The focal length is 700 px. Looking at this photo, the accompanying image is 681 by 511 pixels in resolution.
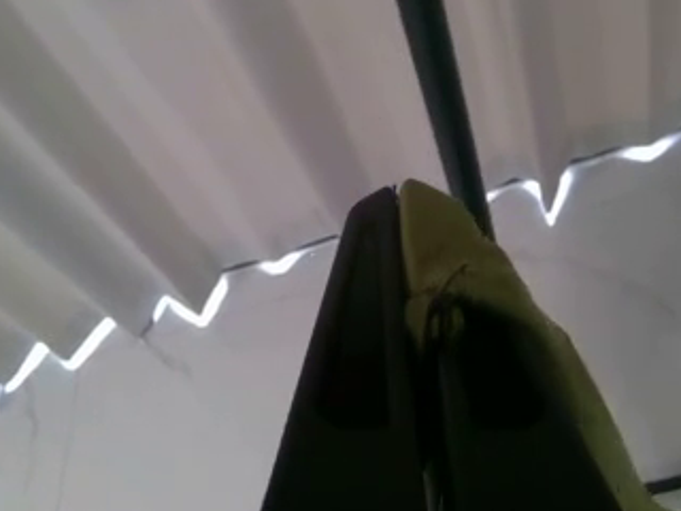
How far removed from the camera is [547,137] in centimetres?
134.4

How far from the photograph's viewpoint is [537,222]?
4.745ft

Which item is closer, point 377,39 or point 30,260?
point 377,39

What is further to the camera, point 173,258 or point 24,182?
point 173,258

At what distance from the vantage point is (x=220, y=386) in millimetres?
1458

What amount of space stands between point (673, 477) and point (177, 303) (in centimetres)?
107.0

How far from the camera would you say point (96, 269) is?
147.1 centimetres

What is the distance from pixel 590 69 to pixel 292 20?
1.832 feet

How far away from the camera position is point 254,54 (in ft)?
3.654

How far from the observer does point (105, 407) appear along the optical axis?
1519 mm

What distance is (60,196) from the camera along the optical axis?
1.309 meters

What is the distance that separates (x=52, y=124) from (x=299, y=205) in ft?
1.704

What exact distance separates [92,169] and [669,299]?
1082mm

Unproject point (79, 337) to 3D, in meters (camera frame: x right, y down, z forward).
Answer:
(-0.608, 0.190, 1.613)

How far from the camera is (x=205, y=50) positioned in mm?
1119

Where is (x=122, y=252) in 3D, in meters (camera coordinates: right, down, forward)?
(-0.458, -0.007, 1.449)

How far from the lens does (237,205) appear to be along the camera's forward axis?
1.456 metres

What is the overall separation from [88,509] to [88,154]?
701 mm

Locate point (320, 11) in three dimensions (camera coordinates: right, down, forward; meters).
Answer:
(-0.034, -0.405, 1.132)

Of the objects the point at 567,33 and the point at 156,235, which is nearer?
the point at 567,33

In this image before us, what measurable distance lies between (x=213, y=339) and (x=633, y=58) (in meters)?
1.027
